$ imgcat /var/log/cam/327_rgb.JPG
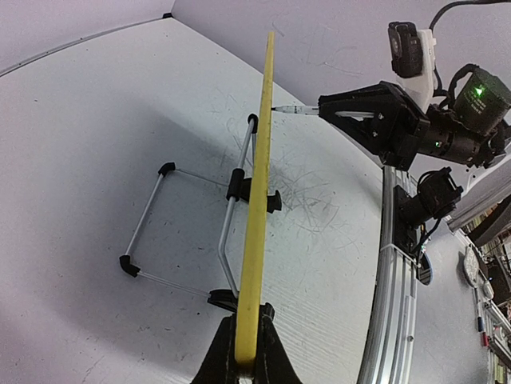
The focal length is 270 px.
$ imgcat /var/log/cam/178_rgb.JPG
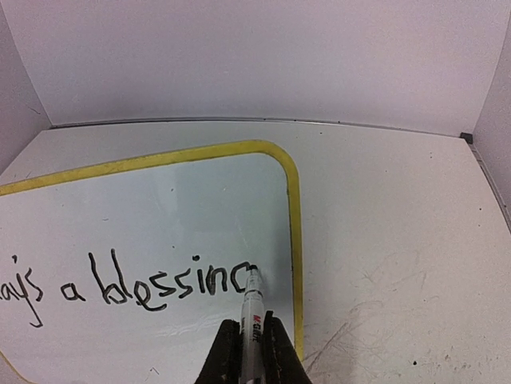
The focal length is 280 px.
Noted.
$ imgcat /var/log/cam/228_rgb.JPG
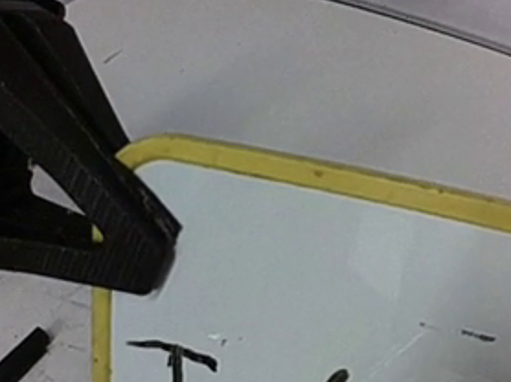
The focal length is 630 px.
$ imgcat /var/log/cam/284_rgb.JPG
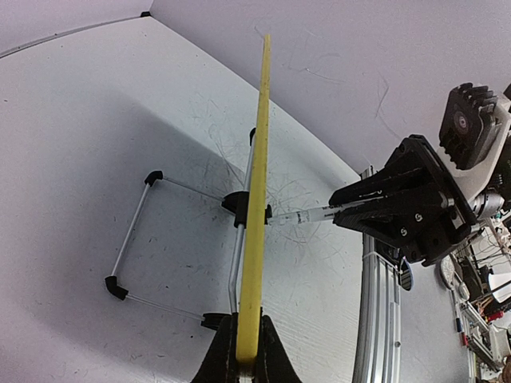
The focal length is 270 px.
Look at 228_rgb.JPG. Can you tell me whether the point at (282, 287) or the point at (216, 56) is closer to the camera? the point at (282, 287)
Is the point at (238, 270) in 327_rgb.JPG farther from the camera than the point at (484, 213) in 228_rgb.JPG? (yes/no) yes
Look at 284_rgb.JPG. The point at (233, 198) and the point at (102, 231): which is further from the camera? the point at (233, 198)
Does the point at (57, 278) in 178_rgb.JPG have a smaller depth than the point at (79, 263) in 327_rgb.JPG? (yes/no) yes
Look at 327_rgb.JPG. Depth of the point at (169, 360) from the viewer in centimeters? 22 cm
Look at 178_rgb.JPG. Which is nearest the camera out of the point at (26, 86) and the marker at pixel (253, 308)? the marker at pixel (253, 308)
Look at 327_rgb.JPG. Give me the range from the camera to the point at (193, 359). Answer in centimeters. 23 cm
